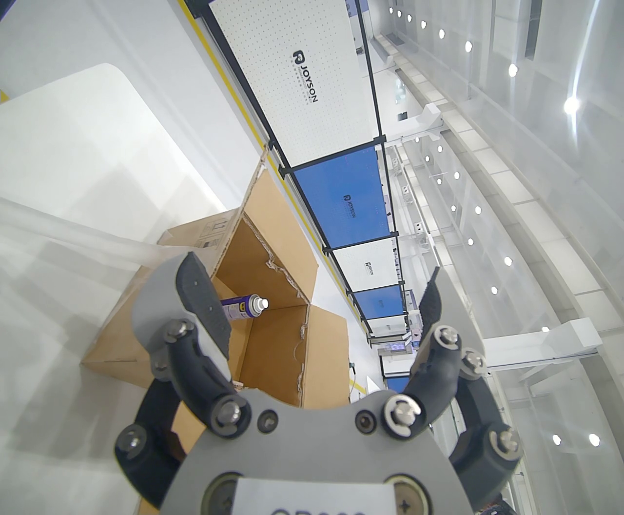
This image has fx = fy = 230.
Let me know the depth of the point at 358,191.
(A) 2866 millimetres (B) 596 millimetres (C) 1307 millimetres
(A) 2866 millimetres

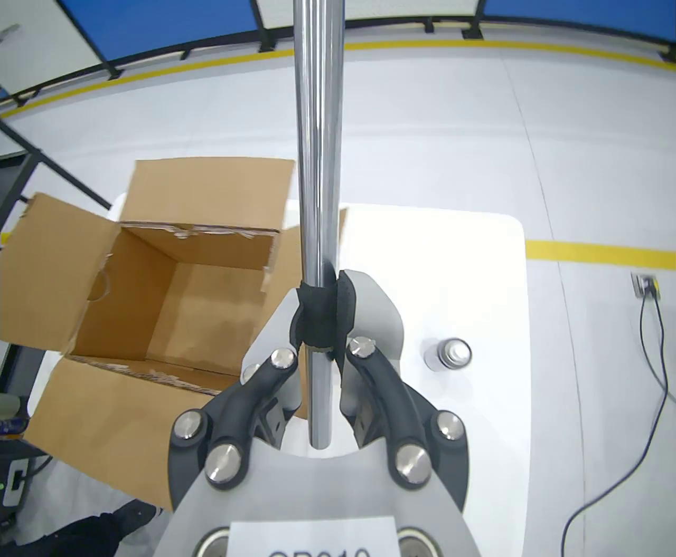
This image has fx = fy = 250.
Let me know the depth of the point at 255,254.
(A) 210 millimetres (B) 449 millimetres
(B) 449 millimetres

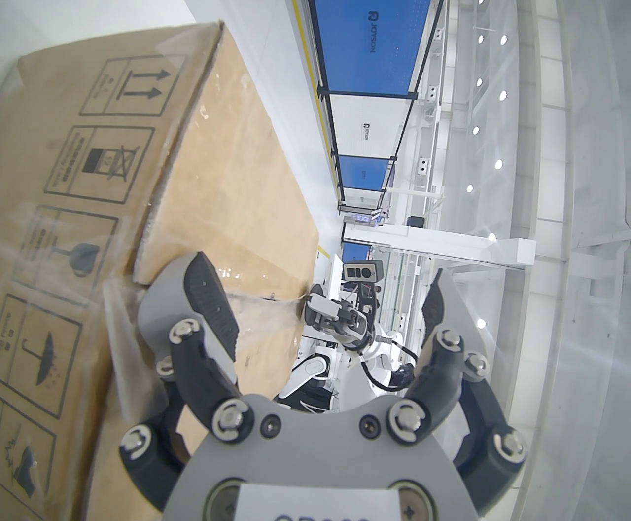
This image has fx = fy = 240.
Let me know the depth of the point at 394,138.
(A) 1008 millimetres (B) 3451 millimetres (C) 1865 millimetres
(B) 3451 millimetres

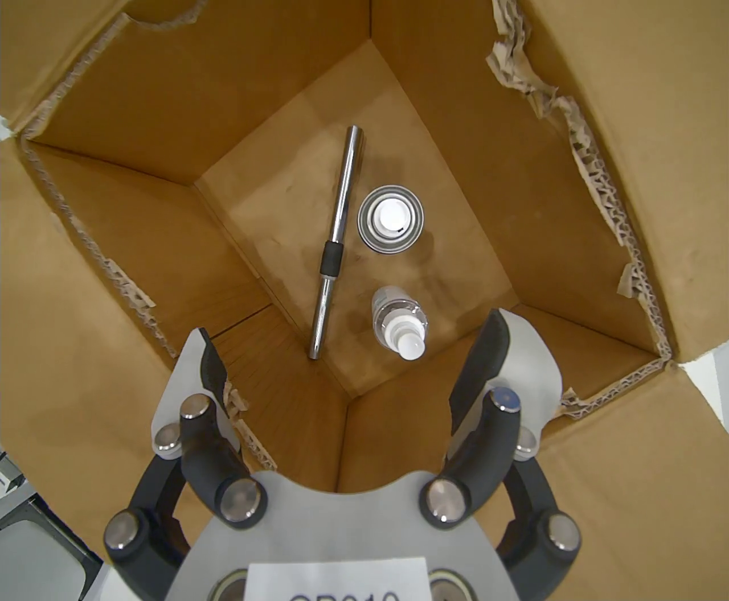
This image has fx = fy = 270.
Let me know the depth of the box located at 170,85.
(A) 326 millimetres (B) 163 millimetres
(B) 163 millimetres

